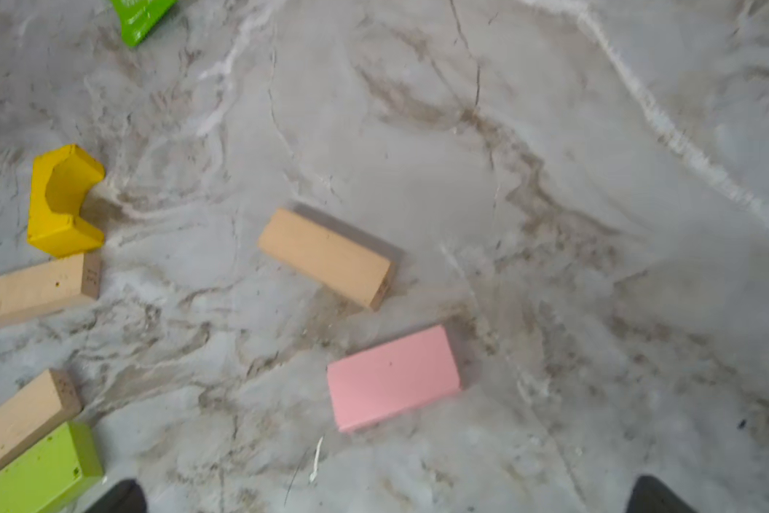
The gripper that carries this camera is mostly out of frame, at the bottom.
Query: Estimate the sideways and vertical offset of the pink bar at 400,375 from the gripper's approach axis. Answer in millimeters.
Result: Shift 8 mm right and 74 mm down.
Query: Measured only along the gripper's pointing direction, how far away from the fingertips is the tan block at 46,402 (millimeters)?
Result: I'd say 129 mm.
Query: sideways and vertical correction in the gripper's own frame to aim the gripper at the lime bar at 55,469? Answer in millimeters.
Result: Shift 160 mm left and 121 mm down.
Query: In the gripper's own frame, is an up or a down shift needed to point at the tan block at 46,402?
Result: The gripper should go down.
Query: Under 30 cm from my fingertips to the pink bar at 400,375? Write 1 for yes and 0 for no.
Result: 1
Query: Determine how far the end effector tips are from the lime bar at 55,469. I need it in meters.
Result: That's about 0.226 m.
